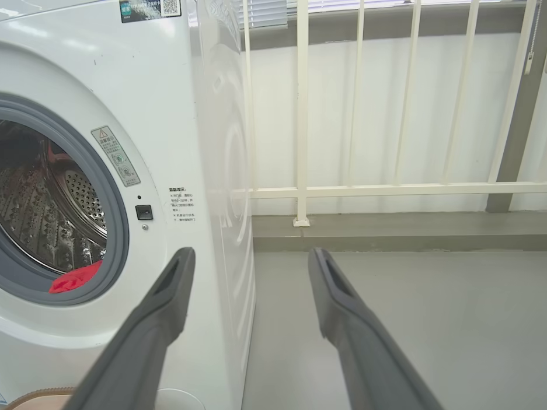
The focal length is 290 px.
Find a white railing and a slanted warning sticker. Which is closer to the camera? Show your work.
White railing: pixel (503, 187), depth ≈ 122.0 cm
Slanted warning sticker: pixel (104, 136), depth ≈ 37.0 cm
Comparison: 37.0 < 122.0
Answer: slanted warning sticker
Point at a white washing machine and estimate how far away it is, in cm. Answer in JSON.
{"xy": [57, 135], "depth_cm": 37.4}
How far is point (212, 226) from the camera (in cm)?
39.1
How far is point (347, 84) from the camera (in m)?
1.197
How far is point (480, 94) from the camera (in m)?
1.177
